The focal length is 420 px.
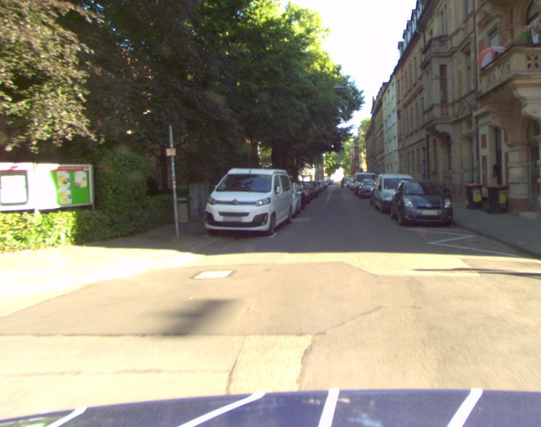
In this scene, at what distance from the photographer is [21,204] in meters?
10.7

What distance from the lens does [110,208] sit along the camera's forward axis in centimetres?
1191

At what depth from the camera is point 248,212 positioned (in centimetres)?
1167

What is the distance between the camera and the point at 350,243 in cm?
1052

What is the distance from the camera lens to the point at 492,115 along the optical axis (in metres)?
13.6

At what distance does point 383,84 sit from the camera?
52.6 metres

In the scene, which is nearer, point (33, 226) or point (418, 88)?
point (33, 226)

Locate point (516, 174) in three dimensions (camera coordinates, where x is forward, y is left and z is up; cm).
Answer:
(1341, -856, 132)

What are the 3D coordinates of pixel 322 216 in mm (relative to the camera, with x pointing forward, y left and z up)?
(19046, -2529, -92)

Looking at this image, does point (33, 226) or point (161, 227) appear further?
point (161, 227)

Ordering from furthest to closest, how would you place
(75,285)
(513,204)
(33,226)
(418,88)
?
1. (418,88)
2. (513,204)
3. (33,226)
4. (75,285)

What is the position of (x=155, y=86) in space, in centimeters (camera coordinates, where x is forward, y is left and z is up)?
(1286, 326, 378)

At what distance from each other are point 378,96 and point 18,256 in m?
56.4

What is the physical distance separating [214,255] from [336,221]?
7191 mm

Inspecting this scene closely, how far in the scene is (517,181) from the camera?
13217 mm

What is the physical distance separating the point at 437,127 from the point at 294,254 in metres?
15.2

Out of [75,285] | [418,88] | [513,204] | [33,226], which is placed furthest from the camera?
[418,88]

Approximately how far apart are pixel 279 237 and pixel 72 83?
6.52 m

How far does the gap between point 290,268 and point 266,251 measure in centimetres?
223

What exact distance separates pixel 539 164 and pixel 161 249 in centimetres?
1099

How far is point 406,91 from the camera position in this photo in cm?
3544

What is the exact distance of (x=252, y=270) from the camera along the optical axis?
8.19 m

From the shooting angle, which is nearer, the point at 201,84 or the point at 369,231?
the point at 369,231
